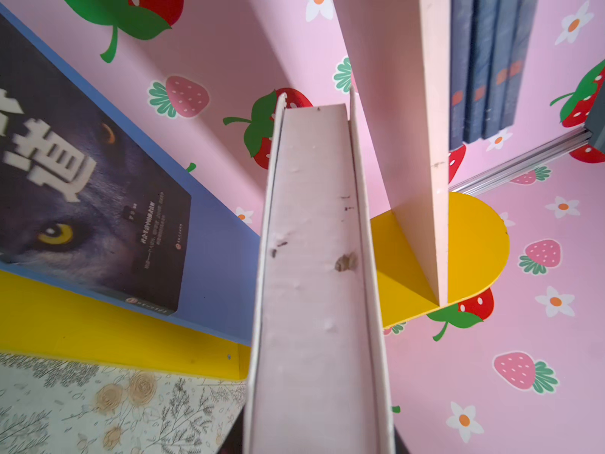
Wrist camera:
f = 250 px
Point [402, 298] lies at roughly 16.2 in from the camera.
Point [13, 284] lies at roughly 10.2 in from the camera.
Point [51, 21] lies at roughly 14.6 in from the camera.
Point [27, 211] lies at roughly 6.6 in from the camera.
Point [431, 377] lies at roughly 21.2 in from the camera.
